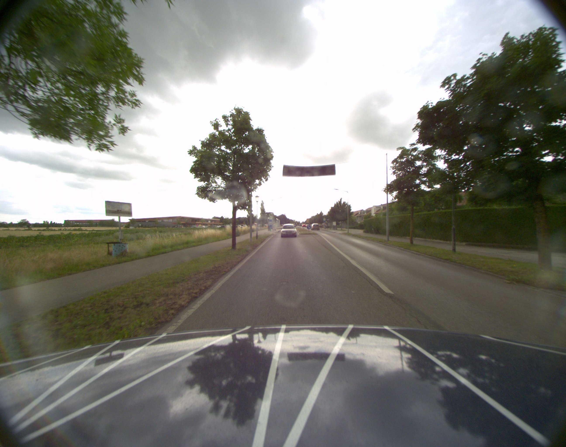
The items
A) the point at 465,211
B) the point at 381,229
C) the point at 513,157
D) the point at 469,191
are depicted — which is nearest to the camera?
the point at 513,157

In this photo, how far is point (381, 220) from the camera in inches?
884

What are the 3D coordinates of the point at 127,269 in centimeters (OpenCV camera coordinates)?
(-626, 174, 793)

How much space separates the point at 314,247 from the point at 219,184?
7164 mm

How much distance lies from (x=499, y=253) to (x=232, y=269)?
41.1 feet

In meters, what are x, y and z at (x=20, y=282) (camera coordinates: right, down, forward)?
(-7.73, 1.67, 5.83)

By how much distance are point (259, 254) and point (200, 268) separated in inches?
147

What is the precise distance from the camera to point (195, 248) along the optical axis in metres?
14.4

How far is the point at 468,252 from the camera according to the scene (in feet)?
33.4

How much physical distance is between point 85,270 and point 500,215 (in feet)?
64.8

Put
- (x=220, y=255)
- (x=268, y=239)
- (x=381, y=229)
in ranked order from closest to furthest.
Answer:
(x=220, y=255) → (x=268, y=239) → (x=381, y=229)

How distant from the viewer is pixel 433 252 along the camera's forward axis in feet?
33.0

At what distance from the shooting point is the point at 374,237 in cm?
2097

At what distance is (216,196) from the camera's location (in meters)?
10.7

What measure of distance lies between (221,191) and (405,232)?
16.4 metres

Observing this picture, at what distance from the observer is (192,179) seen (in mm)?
9711

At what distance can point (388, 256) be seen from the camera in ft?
32.8

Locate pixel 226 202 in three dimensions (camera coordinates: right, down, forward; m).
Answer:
(-3.04, -1.23, 10.58)

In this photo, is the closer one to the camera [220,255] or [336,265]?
[336,265]

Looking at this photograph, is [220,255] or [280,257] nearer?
[280,257]

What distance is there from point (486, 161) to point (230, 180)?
9.52m

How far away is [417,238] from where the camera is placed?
1673 cm
